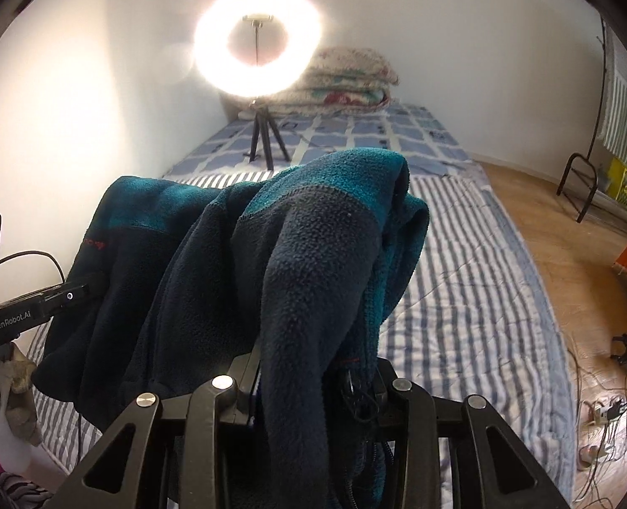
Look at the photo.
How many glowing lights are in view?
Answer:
Just one
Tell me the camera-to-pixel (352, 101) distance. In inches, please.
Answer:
38.8 inches
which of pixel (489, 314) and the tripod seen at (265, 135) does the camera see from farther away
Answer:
the tripod seen at (265, 135)
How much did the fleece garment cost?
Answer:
I can't tell its price from the photo.
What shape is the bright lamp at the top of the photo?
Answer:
It is a round ring with an open middle.
